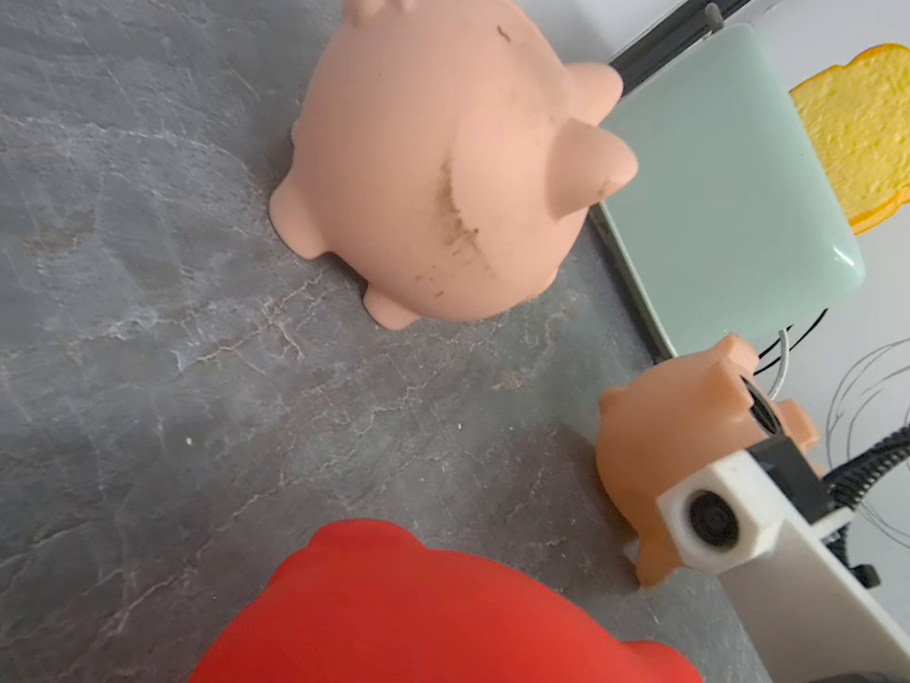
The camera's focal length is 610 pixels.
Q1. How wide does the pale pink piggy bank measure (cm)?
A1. 10.5

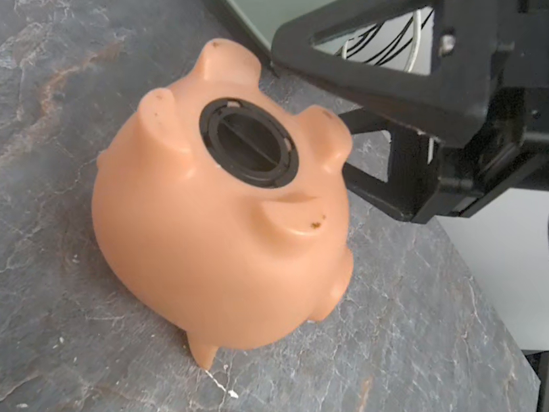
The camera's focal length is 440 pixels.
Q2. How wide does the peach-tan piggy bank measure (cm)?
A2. 11.0

